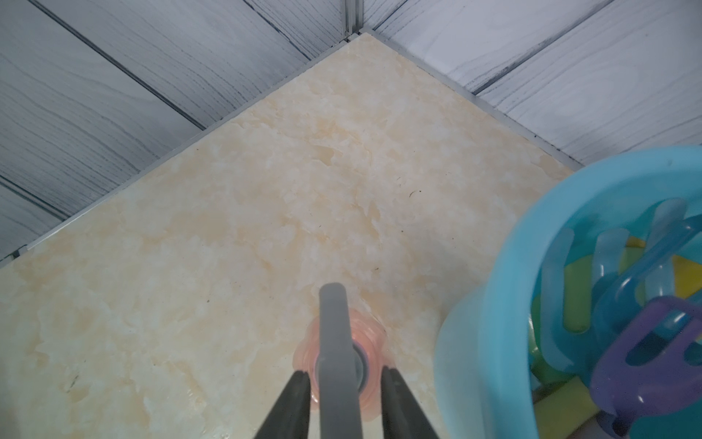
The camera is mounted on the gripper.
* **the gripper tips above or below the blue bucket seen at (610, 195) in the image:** Below.
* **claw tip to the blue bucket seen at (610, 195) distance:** 0.145m.
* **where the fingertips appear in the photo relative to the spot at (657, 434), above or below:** Above.
